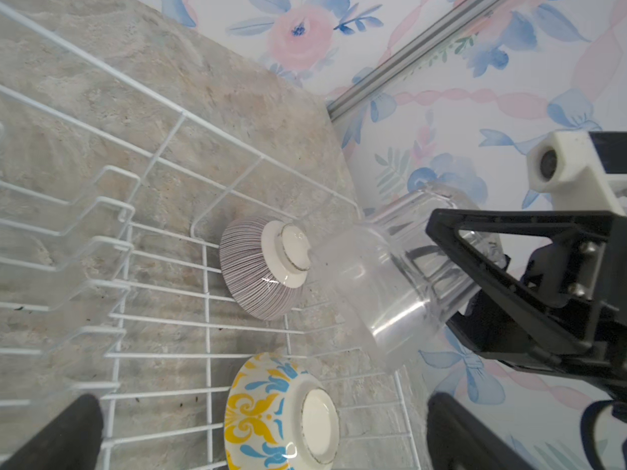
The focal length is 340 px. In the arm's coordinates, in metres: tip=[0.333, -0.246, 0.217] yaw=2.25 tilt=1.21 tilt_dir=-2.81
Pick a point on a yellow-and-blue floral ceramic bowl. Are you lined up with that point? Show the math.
Yellow-and-blue floral ceramic bowl: pixel (281, 427)
Spot straight below the gripper: (43, 447)
Offset right in the picture ≈ 0.148 m
Offset up in the picture ≈ 0.014 m
Picture right, in the arm's axes = (cos(yaw), sin(yaw)) = (cos(2.25), sin(2.25)) = (-0.628, 0.778)
Picture up, in the arm's axes = (-sin(yaw), cos(yaw)) = (-0.778, -0.628)
Move = offset right × picture right + offset up × picture up = 0.148 × (-0.628, 0.778) + 0.014 × (-0.778, -0.628) = (-0.104, 0.106) m
Goal = tip + move = (0.333, -0.246) + (-0.104, 0.106) = (0.229, -0.140) m
Length of the move = √((-0.104)² + 0.106²) = 0.148 m
Lined up (within 0.02 m)? 0.148 ≥ 0.02, so no
